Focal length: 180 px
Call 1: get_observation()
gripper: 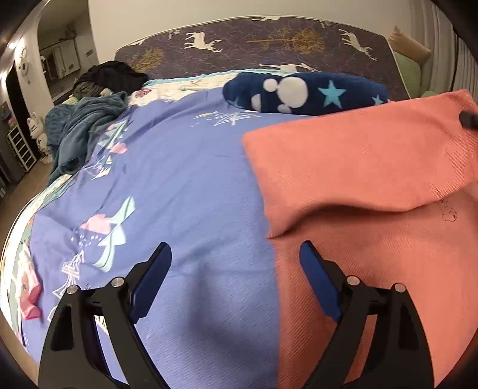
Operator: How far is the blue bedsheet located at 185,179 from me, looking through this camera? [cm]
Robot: 22.8
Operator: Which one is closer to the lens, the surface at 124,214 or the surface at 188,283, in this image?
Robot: surface at 188,283
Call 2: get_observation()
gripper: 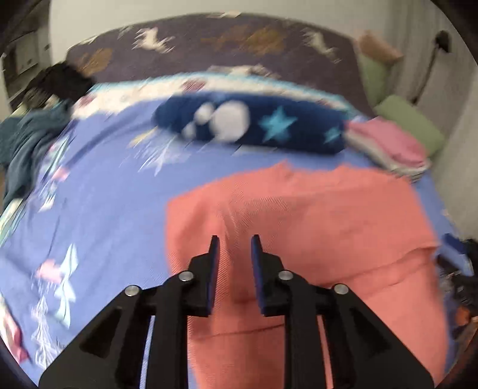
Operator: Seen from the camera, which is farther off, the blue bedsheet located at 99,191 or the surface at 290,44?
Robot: surface at 290,44
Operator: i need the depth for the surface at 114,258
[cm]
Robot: 17.2
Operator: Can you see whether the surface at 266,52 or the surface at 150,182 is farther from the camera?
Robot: surface at 266,52
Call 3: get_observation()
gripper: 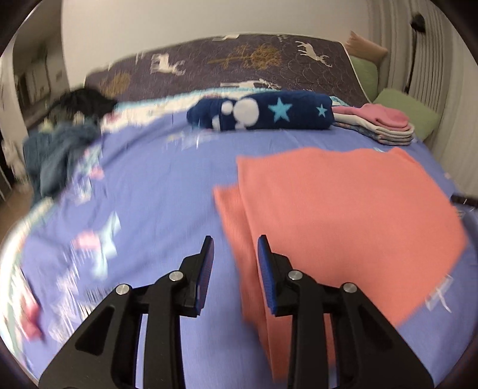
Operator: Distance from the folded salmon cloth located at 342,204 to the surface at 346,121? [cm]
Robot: 33.7
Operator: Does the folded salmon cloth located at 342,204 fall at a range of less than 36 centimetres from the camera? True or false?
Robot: True
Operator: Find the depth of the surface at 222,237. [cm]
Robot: 18.7
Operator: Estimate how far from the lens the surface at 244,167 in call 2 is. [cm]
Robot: 26.2
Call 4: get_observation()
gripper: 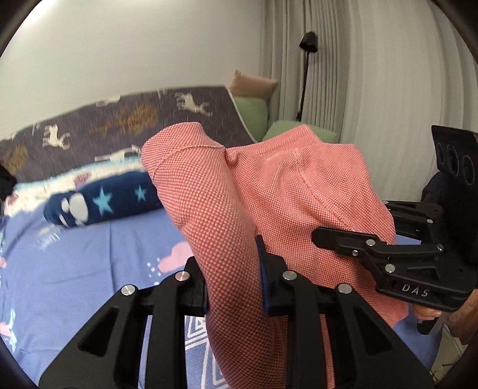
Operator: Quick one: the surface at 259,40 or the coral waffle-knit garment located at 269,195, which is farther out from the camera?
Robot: surface at 259,40
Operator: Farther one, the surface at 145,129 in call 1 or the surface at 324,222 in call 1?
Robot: surface at 145,129 in call 1
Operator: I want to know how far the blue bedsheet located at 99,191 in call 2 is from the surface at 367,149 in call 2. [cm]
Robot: 53.3
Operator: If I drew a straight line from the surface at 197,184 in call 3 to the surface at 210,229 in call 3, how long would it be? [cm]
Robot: 8.9
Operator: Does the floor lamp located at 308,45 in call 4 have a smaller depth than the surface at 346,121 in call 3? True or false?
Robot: False
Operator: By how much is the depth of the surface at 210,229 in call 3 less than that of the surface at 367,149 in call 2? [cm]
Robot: 10.3
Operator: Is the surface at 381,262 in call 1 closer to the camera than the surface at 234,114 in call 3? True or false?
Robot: True
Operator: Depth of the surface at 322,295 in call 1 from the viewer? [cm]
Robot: 7.5
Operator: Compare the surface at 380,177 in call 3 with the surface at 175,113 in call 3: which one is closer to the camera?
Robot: surface at 380,177 in call 3
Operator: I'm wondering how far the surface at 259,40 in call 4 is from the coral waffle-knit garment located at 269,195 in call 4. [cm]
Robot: 190.8
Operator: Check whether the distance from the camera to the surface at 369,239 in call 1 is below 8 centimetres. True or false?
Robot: False
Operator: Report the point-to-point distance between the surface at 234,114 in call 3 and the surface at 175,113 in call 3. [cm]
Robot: 39.1
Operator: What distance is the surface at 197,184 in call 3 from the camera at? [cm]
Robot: 26.2
